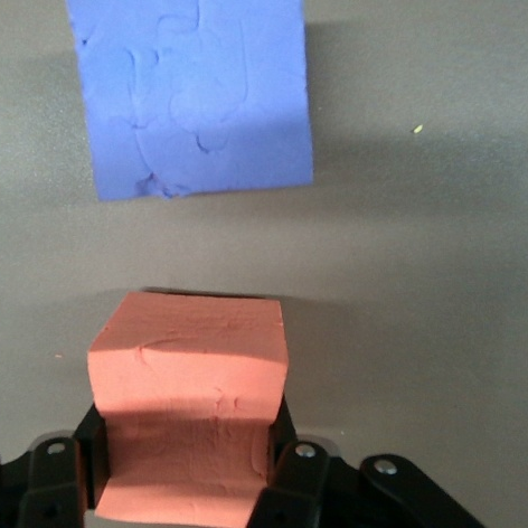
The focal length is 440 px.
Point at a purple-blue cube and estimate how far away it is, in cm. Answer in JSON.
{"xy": [192, 92], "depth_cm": 11.5}
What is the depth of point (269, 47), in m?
0.112
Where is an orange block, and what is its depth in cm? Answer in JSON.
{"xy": [188, 350], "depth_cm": 12.6}
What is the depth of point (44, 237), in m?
0.190
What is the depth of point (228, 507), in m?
0.134
